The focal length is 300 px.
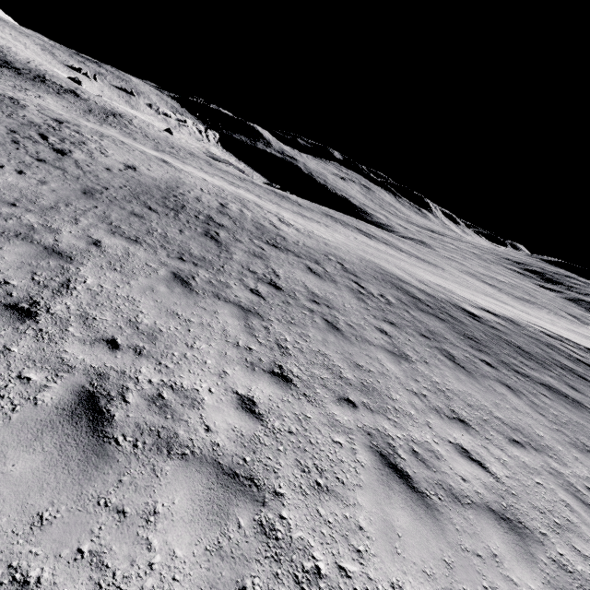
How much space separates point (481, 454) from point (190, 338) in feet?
19.2

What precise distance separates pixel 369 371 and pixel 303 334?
172 cm

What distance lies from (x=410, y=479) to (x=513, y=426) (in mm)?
4388

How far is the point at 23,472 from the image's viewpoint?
265 cm

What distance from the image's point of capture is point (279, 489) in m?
3.40

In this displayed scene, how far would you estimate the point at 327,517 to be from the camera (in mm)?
3324

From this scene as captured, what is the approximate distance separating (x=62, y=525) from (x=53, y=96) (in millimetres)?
71168

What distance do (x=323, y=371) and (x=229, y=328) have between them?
2.12 metres

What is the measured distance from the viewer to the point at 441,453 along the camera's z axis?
5.13 m

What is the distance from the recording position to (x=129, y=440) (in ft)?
10.7

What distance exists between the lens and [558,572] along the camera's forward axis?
380 cm

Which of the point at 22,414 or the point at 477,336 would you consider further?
the point at 477,336

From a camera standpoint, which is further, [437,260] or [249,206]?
[437,260]

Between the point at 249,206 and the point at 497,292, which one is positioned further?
the point at 497,292

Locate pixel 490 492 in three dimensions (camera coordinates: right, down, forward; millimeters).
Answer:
(3115, 3145, 4691)

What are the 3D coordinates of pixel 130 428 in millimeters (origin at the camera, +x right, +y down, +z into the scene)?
(-1895, 1534, 3396)

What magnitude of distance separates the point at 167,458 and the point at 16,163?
11.6 meters

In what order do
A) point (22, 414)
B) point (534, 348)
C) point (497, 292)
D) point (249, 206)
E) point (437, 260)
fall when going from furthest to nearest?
1. point (437, 260)
2. point (497, 292)
3. point (249, 206)
4. point (534, 348)
5. point (22, 414)

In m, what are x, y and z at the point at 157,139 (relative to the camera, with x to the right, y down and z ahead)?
(-26.38, -29.73, 56.47)

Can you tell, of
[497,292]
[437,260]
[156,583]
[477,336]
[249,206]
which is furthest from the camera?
[437,260]

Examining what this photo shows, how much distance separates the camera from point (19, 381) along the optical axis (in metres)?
3.41

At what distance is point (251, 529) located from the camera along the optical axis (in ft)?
9.57

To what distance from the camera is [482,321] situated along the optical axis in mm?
14961
